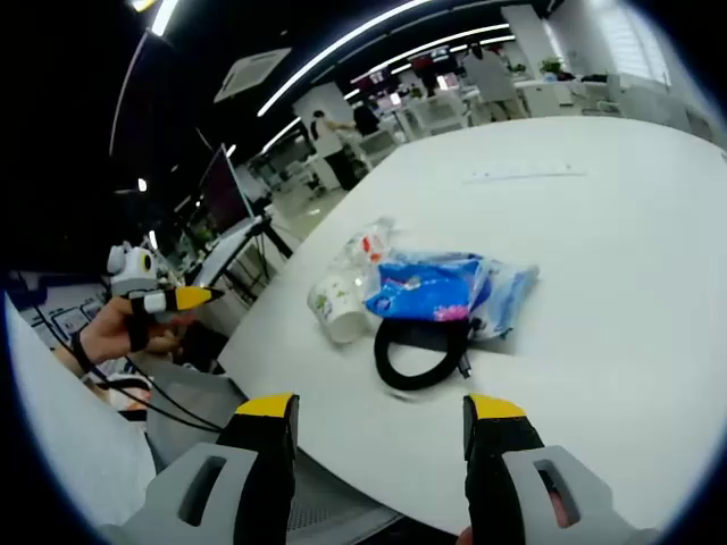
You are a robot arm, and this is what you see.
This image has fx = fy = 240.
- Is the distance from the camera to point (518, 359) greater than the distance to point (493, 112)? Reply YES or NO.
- NO.
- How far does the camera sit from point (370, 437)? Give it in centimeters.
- Around 21.5 cm.
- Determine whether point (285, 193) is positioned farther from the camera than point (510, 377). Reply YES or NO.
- YES.
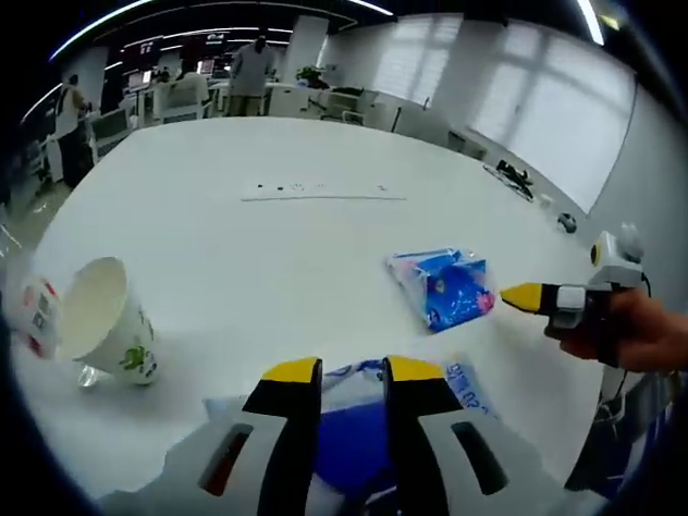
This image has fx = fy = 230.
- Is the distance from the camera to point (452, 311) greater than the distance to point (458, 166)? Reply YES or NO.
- NO.
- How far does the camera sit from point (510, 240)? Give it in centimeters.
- Around 44.8 cm.
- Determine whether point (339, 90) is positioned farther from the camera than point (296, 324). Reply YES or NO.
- YES.
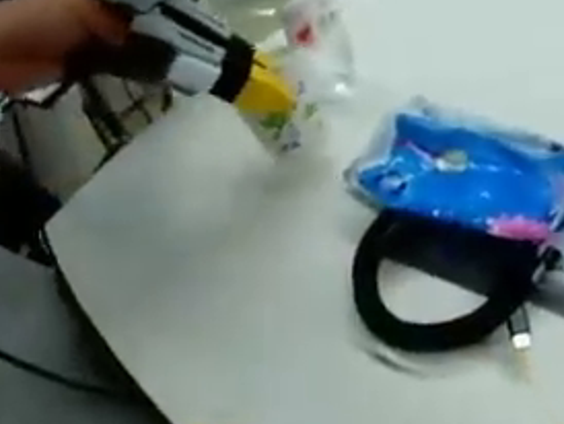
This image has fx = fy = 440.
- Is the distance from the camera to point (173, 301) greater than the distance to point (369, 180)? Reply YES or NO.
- YES.
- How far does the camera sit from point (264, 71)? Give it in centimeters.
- Around 29.8 cm.
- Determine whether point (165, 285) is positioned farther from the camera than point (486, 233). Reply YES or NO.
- YES.
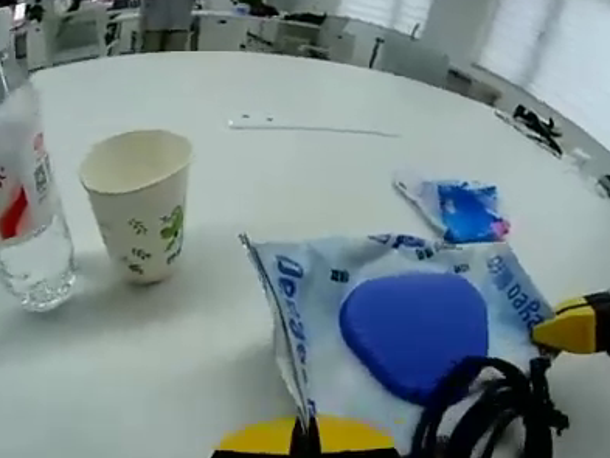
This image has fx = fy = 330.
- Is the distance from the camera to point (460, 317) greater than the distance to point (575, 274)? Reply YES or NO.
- NO.
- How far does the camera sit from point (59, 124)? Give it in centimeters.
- Around 36.6 cm.
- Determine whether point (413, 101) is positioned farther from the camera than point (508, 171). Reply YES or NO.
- YES.
